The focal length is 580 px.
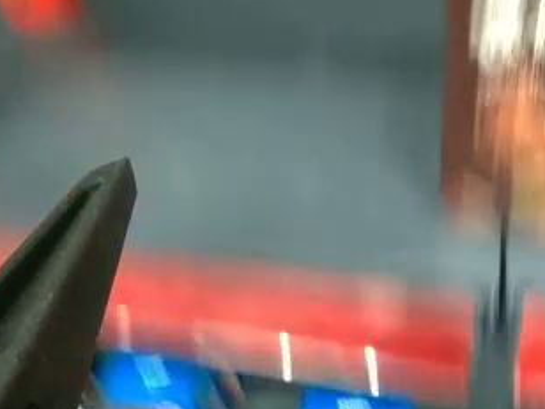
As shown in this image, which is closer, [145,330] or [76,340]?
[76,340]

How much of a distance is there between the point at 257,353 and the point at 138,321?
65mm

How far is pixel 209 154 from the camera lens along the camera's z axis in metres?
0.340

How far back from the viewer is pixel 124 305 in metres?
0.304

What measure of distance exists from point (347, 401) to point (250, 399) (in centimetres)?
17.7

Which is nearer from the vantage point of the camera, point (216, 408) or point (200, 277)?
point (200, 277)

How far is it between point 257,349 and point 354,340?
52 mm

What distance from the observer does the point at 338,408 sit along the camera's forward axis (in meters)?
0.528

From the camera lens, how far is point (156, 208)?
320 millimetres

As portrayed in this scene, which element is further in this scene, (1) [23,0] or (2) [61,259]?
(1) [23,0]

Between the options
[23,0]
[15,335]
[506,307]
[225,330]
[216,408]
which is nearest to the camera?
[15,335]

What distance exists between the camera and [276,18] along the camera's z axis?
16.54 inches

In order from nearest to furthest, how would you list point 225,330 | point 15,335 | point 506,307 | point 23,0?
1. point 15,335
2. point 506,307
3. point 225,330
4. point 23,0

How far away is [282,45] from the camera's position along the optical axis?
39.8cm

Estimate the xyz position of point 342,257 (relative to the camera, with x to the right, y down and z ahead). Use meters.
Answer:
(0.034, 0.025, 0.277)

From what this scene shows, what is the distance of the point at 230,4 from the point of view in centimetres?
44.3

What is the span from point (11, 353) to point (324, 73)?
1.042ft

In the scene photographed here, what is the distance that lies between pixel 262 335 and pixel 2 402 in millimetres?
218

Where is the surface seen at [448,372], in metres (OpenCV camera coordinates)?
(0.079, 0.076, 0.255)

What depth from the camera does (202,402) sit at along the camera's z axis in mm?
571

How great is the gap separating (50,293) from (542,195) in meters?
0.202

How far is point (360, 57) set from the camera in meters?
0.374

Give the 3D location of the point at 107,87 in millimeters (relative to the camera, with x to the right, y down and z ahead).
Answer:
(-112, -80, 402)
